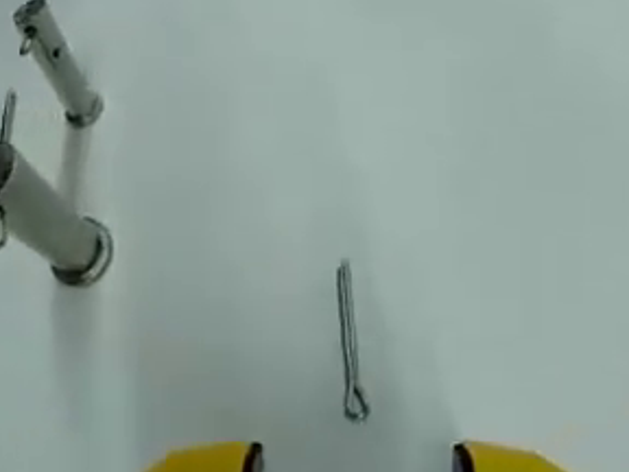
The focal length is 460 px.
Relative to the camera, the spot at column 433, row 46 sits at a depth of 20.1 cm.
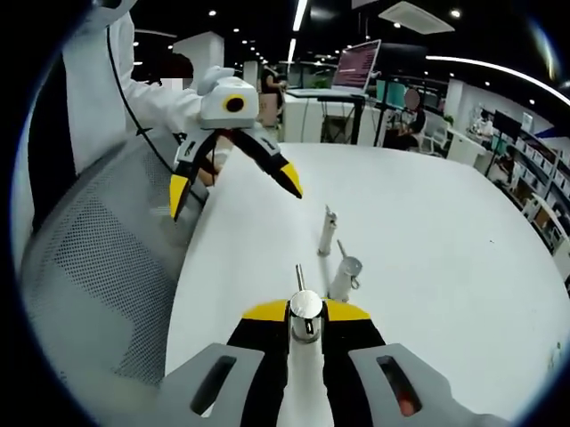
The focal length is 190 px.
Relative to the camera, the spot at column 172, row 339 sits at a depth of 13.6 cm.
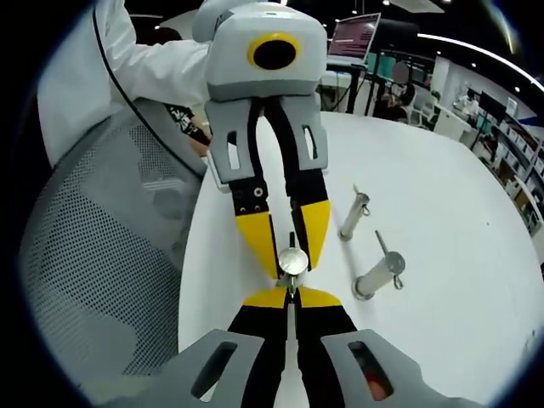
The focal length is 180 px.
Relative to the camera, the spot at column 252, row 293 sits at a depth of 15.6 cm.
